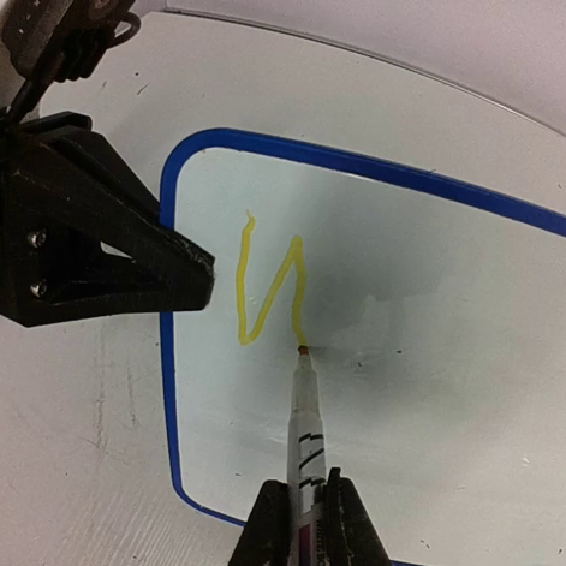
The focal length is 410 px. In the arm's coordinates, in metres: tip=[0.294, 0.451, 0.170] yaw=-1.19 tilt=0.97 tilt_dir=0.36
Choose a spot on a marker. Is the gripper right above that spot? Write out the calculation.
Marker: at (307, 469)
Spot straight below the gripper: (301, 498)
Offset right in the picture ≈ -0.002 m
Offset up in the picture ≈ 0.007 m
Picture right, in the arm's axes = (cos(yaw), sin(yaw)) = (cos(-1.19), sin(-1.19)) = (0.372, -0.928)
Picture up, in the arm's axes = (-sin(yaw), cos(yaw)) = (0.928, 0.372)
Move = offset right × picture right + offset up × picture up = -0.002 × (0.372, -0.928) + 0.007 × (0.928, 0.372) = (0.006, 0.004) m
Target = tip + move = (0.294, 0.451) + (0.006, 0.004) = (0.300, 0.455) m
Distance to move = √(0.006² + 0.004²) = 0.007 m
Lined up (within 0.02 m)? 0.007 < 0.02, so yes
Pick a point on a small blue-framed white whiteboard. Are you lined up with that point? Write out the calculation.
Small blue-framed white whiteboard: at (507, 359)
Spot straight below the gripper: (301, 498)
Offset right in the picture ≈ 0.068 m
Offset up in the picture ≈ 0.042 m
Picture right, in the arm's axes = (cos(yaw), sin(yaw)) = (cos(-1.19), sin(-1.19)) = (0.372, -0.928)
Picture up, in the arm's axes = (-sin(yaw), cos(yaw)) = (0.928, 0.372)
Move = offset right × picture right + offset up × picture up = 0.068 × (0.372, -0.928) + 0.042 × (0.928, 0.372) = (0.064, -0.047) m
Target = tip + move = (0.294, 0.451) + (0.064, -0.047) = (0.358, 0.404) m
Distance to move = √(0.064² + (-0.047)²) = 0.079 m
Lined up (within 0.02 m)? 0.079 ≥ 0.02, so no
